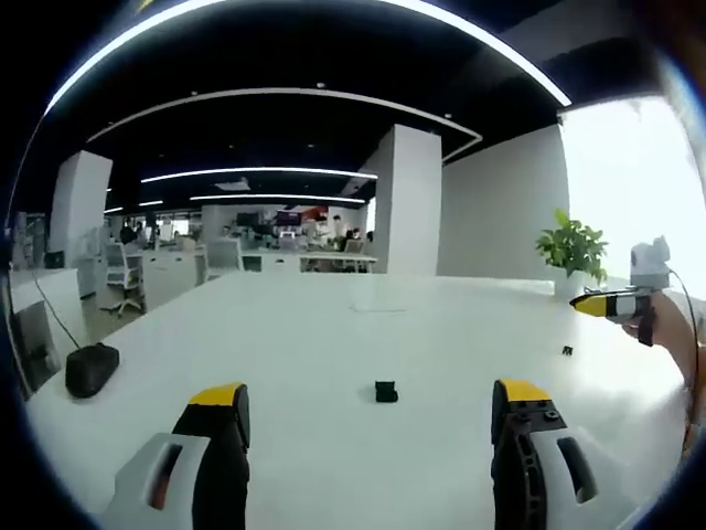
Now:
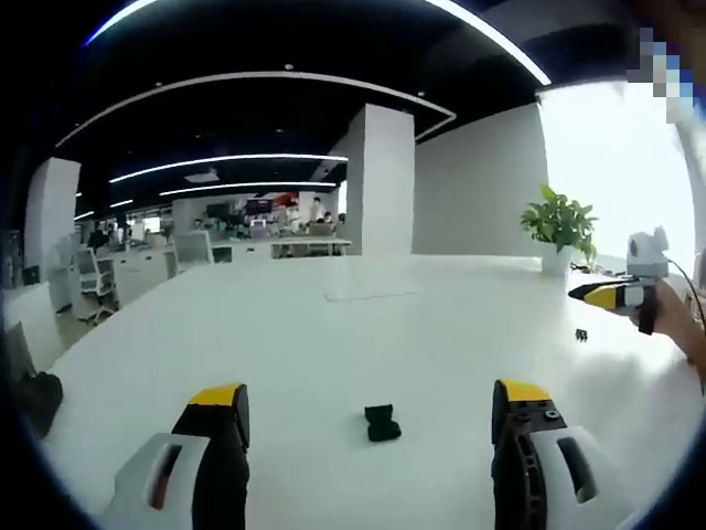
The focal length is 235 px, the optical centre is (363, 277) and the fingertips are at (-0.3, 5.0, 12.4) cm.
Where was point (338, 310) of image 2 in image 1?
[358, 322]
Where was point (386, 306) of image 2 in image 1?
[403, 317]
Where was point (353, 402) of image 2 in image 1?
[363, 399]
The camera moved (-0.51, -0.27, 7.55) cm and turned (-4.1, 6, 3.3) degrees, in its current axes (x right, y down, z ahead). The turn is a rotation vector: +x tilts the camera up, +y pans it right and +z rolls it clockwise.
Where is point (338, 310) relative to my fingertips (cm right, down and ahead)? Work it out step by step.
Same point in image 1: (358, 322)
Lens distortion: small
With the camera's turn undone = (358, 322) rotated by (4.1, -6, -3.3) degrees = (336, 306)
Shift in y = 306 − 310 = -4 px, too small to triangulate
Depth by eye ≈ 33.7 cm
Right of the camera = (x − centre x) × depth / focal length = (338 − 363) × 33.7 / 235 = -3.6 cm
Down from the camera = (y − centre y) × depth / focal length = (310 − 277) × 33.7 / 235 = 4.7 cm
Offset = (right, down, depth) − fingertips = (-3.6, 4.7, 33.7) − (-0.3, 5.0, 12.4) = (-3.3, -0.3, 21.3) cm
Between the fingers? no
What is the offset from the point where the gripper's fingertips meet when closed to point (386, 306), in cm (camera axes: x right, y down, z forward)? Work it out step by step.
Same point in image 1: (403, 317)
Lens distortion: small
With the camera's turn undone = (403, 317) rotated by (4.1, -6, -3.3) degrees = (379, 298)
Shift in y = 298 − 306 = -8 px, too small to triangulate
Depth by eye ≈ 36.3 cm
Right of the camera = (x − centre x) × depth / focal length = (386 − 363) × 36.3 / 235 = 3.6 cm
Down from the camera = (y − centre y) × depth / focal length = (306 − 277) × 36.3 / 235 = 4.5 cm
Offset = (right, down, depth) − fingertips = (3.6, 4.5, 36.3) − (-0.3, 5.0, 12.4) = (3.9, -0.5, 23.9) cm
Between the fingers? no
